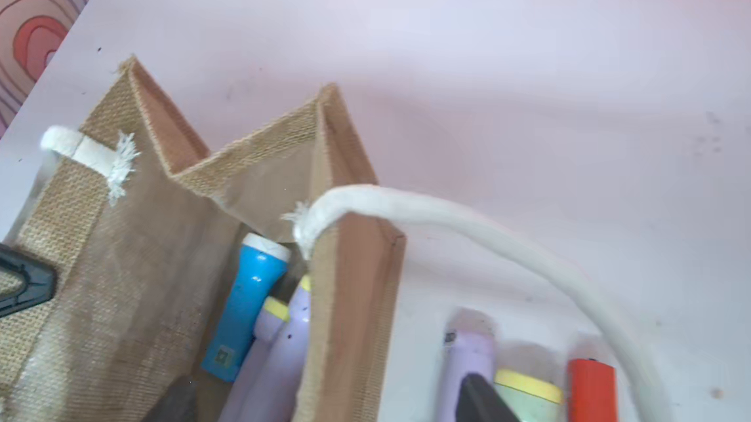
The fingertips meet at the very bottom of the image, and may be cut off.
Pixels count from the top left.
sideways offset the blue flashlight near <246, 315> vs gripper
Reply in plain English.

Close to 7.5 cm to the left.

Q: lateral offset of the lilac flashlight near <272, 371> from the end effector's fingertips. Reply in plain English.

Roughly 4.5 cm to the left.

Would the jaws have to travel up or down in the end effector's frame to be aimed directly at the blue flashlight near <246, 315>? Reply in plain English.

Move the gripper down.

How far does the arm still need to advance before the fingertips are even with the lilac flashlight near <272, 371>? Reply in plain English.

16.8 cm along the approach axis.

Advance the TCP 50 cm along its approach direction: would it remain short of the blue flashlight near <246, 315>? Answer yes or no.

no

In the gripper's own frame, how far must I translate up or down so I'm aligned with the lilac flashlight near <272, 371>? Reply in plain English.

Move 20.4 cm down.

